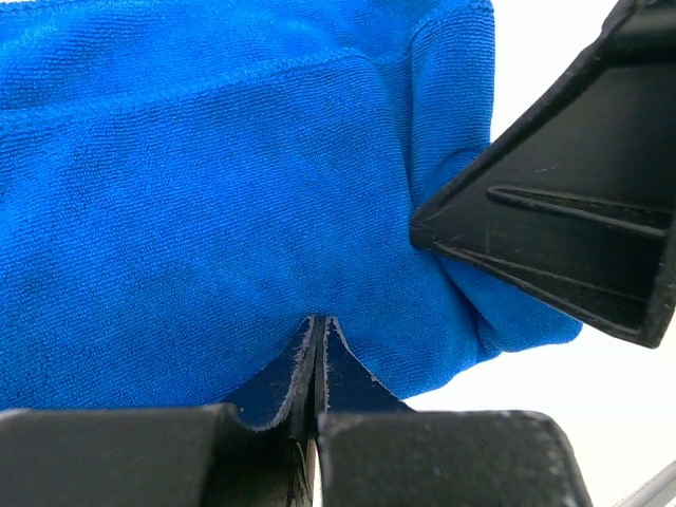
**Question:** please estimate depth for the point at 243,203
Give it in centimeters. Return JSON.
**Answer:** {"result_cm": 13.4}

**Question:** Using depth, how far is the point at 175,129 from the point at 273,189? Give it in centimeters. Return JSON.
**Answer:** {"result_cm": 3.5}

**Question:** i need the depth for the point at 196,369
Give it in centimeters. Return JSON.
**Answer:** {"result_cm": 12.8}

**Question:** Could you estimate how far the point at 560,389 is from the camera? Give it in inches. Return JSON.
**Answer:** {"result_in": 8.2}

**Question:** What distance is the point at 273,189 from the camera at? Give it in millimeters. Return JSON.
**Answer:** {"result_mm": 138}

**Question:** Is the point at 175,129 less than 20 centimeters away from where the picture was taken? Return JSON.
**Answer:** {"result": true}

